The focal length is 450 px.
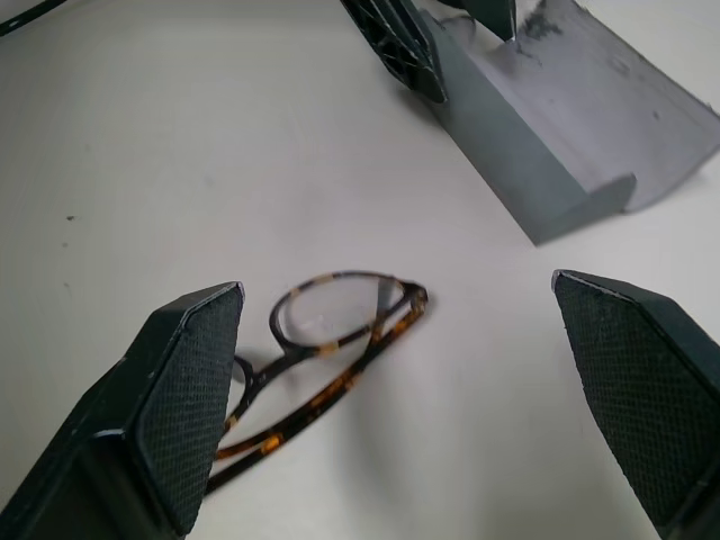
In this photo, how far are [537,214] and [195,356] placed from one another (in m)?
0.169

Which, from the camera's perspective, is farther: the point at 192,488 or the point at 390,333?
the point at 390,333

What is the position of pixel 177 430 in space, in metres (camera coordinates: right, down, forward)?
(-0.027, 0.024, 0.066)

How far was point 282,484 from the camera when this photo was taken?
141mm

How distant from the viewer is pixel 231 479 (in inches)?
5.48

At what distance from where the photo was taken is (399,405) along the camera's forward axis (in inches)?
6.30

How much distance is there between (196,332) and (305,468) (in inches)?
3.53

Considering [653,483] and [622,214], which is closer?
[653,483]

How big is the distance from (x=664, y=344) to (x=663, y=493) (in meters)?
0.022

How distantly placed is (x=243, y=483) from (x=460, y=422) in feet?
0.250

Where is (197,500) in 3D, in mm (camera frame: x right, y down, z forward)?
(-26, 37, 72)

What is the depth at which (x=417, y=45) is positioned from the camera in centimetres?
20.9

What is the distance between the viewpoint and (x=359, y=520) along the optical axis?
0.138 meters

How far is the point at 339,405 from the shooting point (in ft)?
0.517

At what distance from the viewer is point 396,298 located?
183 millimetres

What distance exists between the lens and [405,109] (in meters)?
0.251

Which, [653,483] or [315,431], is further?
[315,431]

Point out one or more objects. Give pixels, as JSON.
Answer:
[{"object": "case", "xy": [563, 125]}]
